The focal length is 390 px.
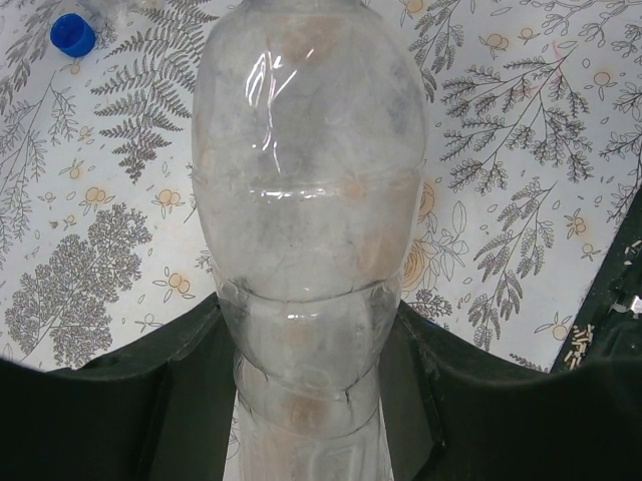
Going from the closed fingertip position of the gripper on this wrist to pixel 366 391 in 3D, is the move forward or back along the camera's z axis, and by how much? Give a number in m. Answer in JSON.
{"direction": "back", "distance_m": 0.044}

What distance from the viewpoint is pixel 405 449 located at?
9.7 cm

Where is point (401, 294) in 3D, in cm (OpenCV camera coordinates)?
(5.4, 3.1, 24.1)

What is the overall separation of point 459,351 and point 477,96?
221 millimetres

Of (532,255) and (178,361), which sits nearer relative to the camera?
(178,361)

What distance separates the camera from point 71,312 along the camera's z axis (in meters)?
0.28

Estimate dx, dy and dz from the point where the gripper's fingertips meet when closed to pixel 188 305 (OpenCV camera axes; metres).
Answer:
(-0.083, 0.023, 0.115)

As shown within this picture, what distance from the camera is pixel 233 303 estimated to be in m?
0.12

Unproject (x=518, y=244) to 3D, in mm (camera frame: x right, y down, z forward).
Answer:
(124, 0, 236)

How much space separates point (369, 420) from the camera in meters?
0.11

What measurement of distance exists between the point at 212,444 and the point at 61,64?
0.34m

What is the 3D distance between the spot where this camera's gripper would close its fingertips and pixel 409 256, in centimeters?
11.7

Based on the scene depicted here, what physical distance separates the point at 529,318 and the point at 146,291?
24.5 cm

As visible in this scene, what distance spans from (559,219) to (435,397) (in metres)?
0.21

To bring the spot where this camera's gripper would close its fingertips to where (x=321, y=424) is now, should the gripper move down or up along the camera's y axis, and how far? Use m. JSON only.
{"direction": "down", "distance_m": 0.030}

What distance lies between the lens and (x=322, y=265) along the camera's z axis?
93 millimetres

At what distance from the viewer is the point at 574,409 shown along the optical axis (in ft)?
0.13

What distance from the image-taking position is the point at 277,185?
0.303ft

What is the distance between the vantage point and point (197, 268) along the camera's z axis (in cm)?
26.7

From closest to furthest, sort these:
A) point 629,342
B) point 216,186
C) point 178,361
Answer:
point 178,361 < point 216,186 < point 629,342

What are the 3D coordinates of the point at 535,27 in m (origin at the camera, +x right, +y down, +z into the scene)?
(0.146, -0.142, 0.255)

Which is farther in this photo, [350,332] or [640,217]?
[640,217]

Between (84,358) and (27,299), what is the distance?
0.07m

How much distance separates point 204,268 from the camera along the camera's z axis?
0.27 m

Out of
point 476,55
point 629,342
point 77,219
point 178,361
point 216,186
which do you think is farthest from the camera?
point 77,219

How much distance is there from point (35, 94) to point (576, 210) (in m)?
0.40
